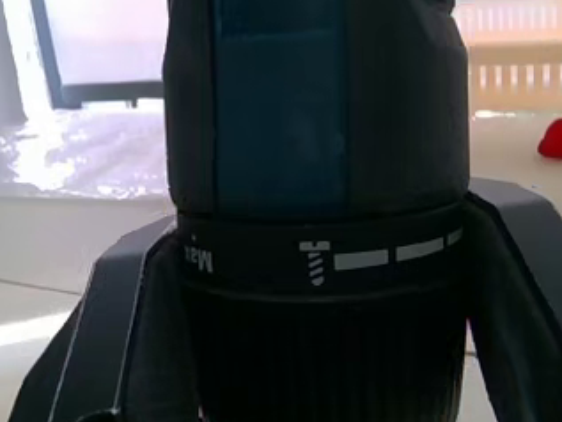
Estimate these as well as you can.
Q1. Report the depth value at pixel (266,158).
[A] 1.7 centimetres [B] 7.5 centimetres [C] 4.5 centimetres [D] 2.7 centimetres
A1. B

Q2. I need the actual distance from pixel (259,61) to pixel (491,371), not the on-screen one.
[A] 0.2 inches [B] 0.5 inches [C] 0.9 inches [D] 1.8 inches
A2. D

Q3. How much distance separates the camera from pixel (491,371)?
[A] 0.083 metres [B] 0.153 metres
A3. A

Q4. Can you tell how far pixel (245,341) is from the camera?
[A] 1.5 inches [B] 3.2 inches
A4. B

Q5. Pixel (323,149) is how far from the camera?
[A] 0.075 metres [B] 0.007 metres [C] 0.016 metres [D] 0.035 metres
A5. A

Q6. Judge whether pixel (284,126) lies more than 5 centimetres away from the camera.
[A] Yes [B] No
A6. A

